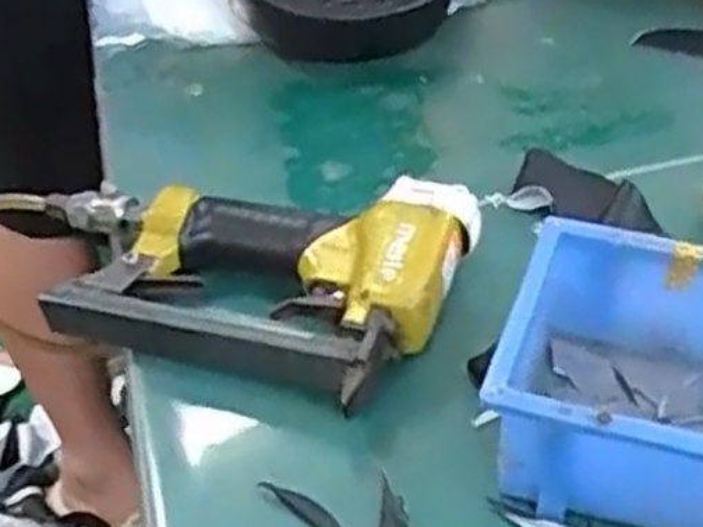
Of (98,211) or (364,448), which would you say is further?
(98,211)

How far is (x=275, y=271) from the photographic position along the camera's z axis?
0.56m

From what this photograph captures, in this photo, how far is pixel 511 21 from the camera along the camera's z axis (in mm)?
797

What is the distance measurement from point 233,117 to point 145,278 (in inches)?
6.96

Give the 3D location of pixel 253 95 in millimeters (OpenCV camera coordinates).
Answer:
(-67, -116, 723)

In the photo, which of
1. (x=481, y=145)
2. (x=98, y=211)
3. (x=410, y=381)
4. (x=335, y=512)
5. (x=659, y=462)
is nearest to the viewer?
(x=659, y=462)

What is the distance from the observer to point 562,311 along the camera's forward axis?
20.20 inches

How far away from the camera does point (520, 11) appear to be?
805 millimetres

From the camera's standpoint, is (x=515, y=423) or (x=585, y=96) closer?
(x=515, y=423)

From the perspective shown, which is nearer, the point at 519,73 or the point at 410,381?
the point at 410,381

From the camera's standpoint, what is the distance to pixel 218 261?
0.58 meters

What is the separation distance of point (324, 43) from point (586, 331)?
0.33 m

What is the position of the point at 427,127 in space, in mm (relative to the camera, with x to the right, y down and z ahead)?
(51, -91, 695)

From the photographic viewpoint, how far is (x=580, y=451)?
424mm

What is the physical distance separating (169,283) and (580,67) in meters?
0.35

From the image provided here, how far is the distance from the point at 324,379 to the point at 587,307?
0.13m

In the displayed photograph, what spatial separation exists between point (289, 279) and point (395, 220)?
0.07 m

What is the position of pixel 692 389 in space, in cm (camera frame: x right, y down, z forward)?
(16.6, 6.2, 49.6)

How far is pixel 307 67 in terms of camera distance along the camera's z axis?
0.75 meters

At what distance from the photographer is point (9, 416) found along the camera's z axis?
1.47m

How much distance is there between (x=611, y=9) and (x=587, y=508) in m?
0.49

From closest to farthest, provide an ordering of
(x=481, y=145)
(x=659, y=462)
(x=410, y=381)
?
(x=659, y=462), (x=410, y=381), (x=481, y=145)

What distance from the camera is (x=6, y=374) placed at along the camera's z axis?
60.63 inches
